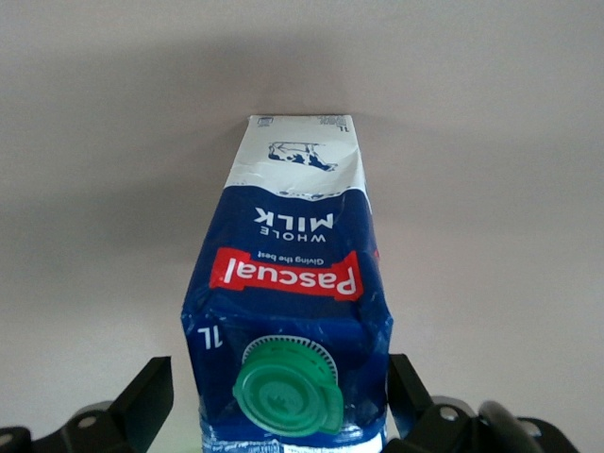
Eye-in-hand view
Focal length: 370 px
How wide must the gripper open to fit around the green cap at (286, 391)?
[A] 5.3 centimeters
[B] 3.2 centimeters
[B]
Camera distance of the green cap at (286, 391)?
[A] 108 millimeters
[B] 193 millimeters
[A]
